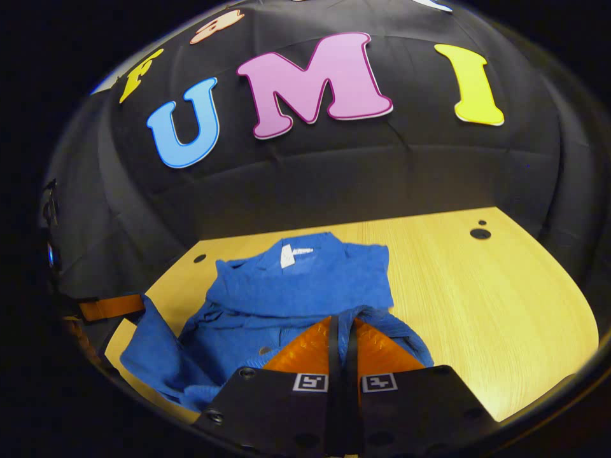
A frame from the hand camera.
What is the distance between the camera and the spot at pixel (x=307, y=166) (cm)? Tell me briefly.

Depth: 50.6 centimetres.

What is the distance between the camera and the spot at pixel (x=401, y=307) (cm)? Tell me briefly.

Depth: 26.9 centimetres.

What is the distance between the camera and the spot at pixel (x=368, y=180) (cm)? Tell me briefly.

Depth: 49.1 centimetres.

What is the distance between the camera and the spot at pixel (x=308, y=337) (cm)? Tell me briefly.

Depth: 10.9 centimetres.

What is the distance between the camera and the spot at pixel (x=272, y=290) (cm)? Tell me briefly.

Depth: 37.5 centimetres.

